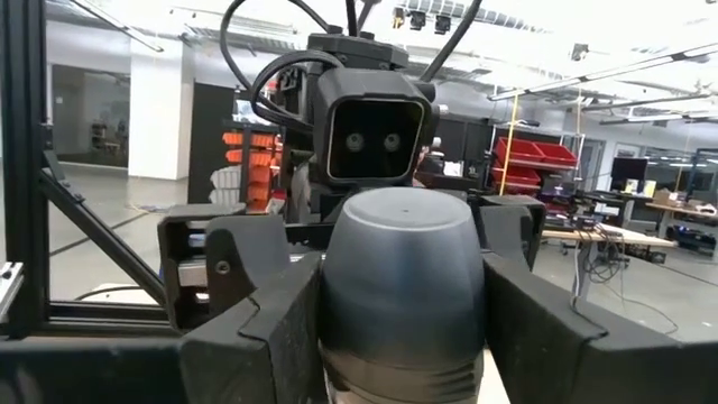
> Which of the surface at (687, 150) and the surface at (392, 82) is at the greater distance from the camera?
The surface at (687, 150), by depth.
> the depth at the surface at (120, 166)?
Roughly 16.5 feet.
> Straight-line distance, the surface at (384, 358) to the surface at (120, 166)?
Estimated: 19.7 feet.
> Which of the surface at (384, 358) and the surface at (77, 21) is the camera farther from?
I'd go with the surface at (77, 21).
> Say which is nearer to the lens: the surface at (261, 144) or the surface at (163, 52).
That would be the surface at (261, 144).
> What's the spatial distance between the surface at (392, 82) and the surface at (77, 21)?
I get 20.6 feet.
